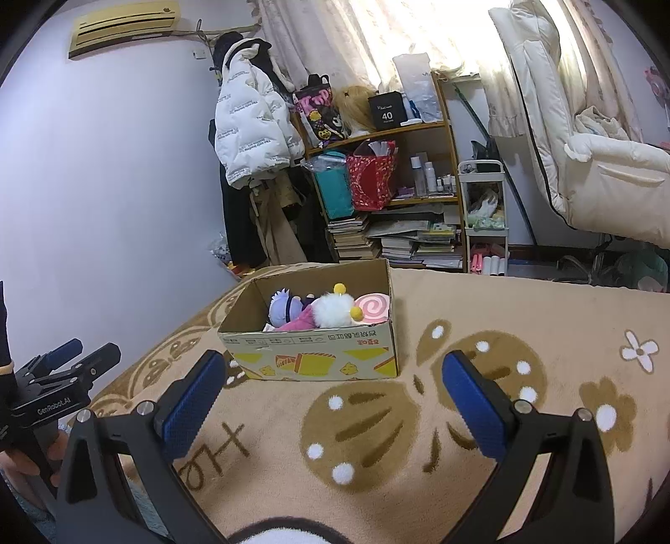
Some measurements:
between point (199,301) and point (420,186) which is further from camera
Of point (199,301) and point (420,186), the one farther from the camera is point (199,301).

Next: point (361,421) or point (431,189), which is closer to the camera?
Checking point (361,421) against point (431,189), the one with less depth is point (361,421).

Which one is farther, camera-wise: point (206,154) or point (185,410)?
Measured from the camera, the farther of point (206,154) and point (185,410) is point (206,154).

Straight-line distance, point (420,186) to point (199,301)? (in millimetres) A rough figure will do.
The distance separating point (420,186) and point (199,301) is roughly 1327mm.

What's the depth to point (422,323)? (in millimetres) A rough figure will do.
The range from the camera to point (422,323) is 407mm.

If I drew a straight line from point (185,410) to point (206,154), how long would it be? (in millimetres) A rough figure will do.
A straight line from point (185,410) to point (206,154) would be 1606mm long.

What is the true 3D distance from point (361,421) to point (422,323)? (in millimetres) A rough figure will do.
The distance of point (361,421) from point (422,323) is about 196mm.

